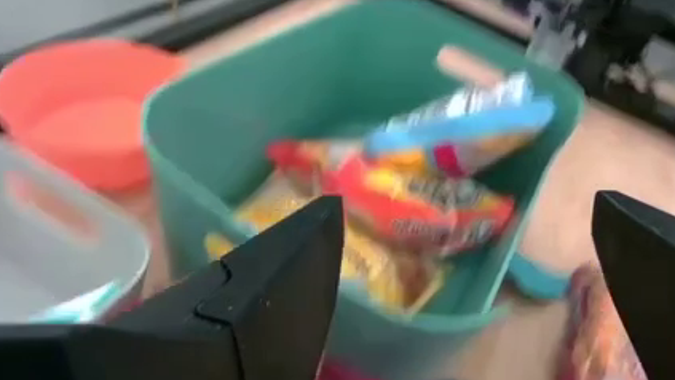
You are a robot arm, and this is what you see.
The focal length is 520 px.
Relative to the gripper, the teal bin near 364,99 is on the left.
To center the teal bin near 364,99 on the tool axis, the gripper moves 0.055 metres left and 0.081 metres down.
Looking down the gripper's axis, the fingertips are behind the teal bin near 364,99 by 0.328 metres.
